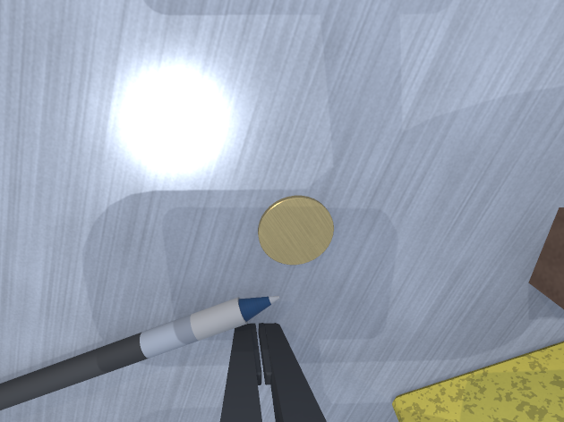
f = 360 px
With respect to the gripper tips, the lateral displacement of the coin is 1.0 cm to the right.
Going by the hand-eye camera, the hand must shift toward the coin up.
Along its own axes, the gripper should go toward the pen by 4.9 cm to the left and 0.6 cm down.
